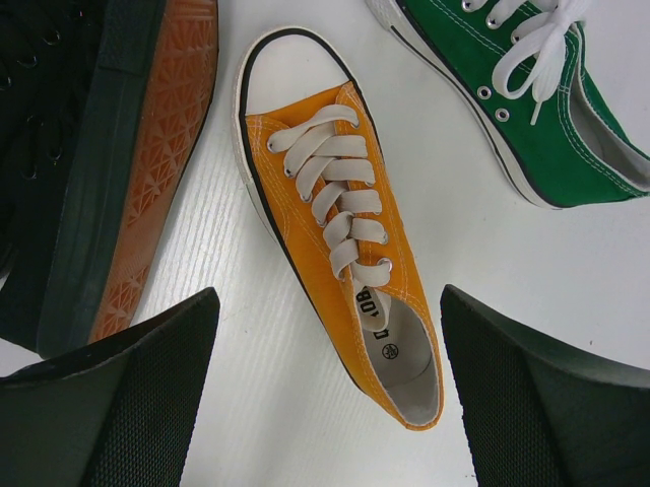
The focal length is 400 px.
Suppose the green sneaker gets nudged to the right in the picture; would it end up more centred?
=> No.
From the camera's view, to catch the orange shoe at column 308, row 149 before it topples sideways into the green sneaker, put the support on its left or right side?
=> Right.
